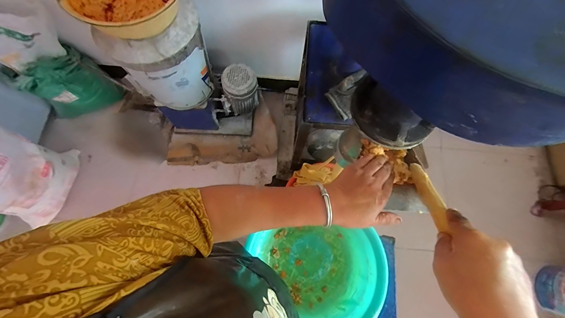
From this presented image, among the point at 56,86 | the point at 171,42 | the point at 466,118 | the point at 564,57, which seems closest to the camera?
the point at 564,57

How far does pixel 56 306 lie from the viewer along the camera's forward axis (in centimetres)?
16.3

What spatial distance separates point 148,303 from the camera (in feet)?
0.668

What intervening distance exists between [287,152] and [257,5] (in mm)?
743

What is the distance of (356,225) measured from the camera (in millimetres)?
373

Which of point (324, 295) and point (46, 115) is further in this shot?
point (46, 115)

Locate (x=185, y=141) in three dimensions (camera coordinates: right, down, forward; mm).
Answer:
(-580, -102, 1451)

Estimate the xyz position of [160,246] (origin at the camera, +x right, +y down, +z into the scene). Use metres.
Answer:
(-0.132, 0.095, 0.265)

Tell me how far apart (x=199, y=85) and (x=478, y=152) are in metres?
1.556

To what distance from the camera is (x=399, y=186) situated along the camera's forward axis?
0.428 m

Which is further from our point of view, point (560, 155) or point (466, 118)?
point (560, 155)

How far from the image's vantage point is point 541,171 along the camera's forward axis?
1410mm

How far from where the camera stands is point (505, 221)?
1.391 meters

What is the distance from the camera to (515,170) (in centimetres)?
139.3

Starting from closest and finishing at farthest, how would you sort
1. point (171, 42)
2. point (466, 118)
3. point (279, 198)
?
point (466, 118) → point (279, 198) → point (171, 42)

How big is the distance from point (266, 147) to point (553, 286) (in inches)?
58.64

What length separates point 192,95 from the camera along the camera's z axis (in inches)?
42.58

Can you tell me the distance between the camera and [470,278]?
0.753 feet

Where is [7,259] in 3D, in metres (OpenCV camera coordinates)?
(-0.190, 0.069, 0.168)

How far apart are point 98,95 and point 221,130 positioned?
713 millimetres

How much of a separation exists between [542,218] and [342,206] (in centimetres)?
168.1

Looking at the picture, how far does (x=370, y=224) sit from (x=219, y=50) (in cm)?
112.3

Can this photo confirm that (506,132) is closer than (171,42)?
Yes
